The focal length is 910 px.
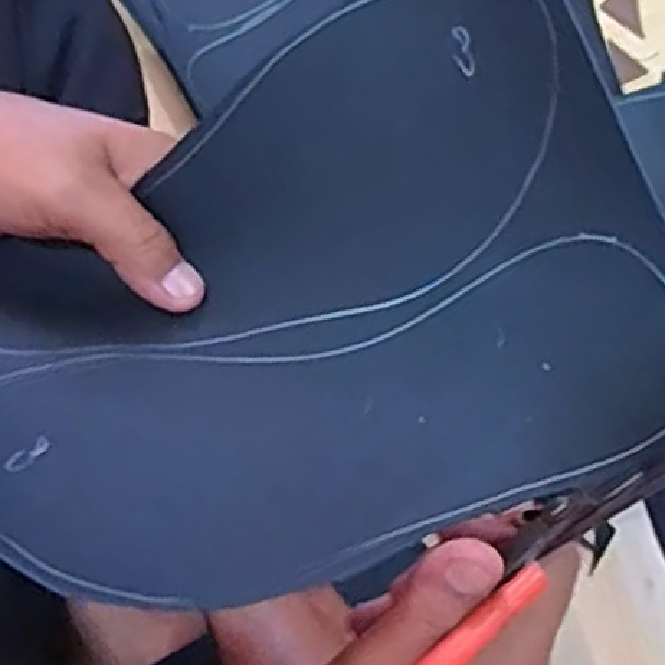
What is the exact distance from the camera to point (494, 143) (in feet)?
0.988

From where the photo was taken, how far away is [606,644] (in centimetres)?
51.6

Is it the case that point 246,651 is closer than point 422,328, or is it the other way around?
point 422,328

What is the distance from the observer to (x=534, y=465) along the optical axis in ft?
0.958

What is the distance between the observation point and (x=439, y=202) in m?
0.311

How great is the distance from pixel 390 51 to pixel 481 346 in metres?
0.104

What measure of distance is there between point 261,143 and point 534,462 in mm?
144

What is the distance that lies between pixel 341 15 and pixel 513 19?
5.7 centimetres

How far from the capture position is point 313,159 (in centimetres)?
32.1

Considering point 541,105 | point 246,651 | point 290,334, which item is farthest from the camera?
point 246,651

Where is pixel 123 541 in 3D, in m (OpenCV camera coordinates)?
(-0.061, 0.061, 0.265)

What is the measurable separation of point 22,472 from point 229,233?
11.3 cm

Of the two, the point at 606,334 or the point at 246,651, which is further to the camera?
the point at 246,651

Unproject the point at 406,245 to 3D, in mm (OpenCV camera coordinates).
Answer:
(26, -30, 315)

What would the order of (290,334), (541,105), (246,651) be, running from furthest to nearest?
(246,651) → (290,334) → (541,105)

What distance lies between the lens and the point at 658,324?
0.953ft

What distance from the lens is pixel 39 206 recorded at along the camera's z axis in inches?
12.38

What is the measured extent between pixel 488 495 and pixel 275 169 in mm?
135

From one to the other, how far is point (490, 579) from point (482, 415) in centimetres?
5.4

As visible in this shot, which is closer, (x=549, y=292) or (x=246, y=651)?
(x=549, y=292)

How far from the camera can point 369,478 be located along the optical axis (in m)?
0.291

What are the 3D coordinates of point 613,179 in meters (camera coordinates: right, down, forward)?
(0.091, -0.050, 0.296)

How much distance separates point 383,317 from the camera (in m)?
0.316
